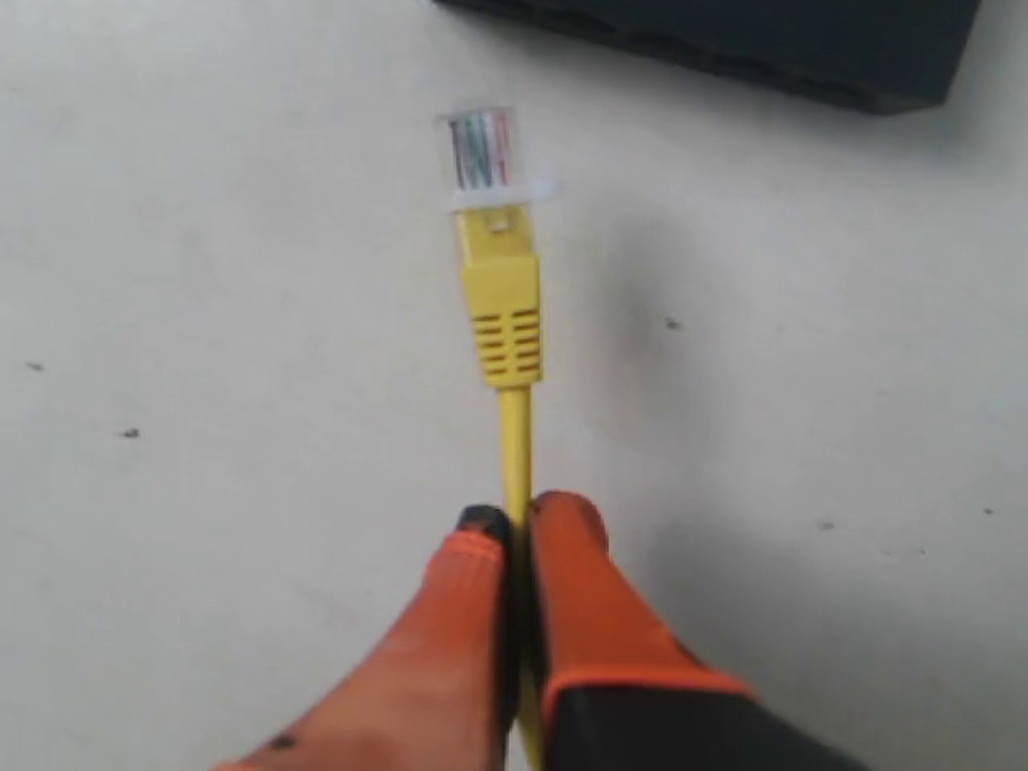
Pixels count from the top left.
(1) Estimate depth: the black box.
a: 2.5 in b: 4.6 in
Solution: b
